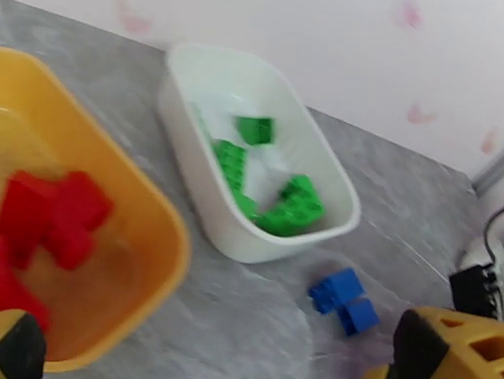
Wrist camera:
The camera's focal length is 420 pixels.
**Question:** Nudge the red lego at [26, 210] a little leftward in the picture: are the blue brick at [341, 287] and the red lego at [26, 210] then further apart or closer together?
A. further apart
B. closer together
**Answer:** A

**Question:** Is the gripper's left side, from the camera's view, the side facing the red lego at [26, 210]?
A. no
B. yes
**Answer:** B

**Question:** Would it be correct to say the blue brick at [341, 287] sits farther from the lens than the red lego at [26, 210]?
A. no
B. yes
**Answer:** B

**Question:** A rope from the camera is just long enough to reach the blue brick at [341, 287]. Would it reach the red lego at [26, 210] too?
A. no
B. yes
**Answer:** B

**Question:** Trimming the picture strip by strip from its bottom, does the red lego at [26, 210] survive longer than the blue brick at [341, 287]?
A. no
B. yes
**Answer:** B

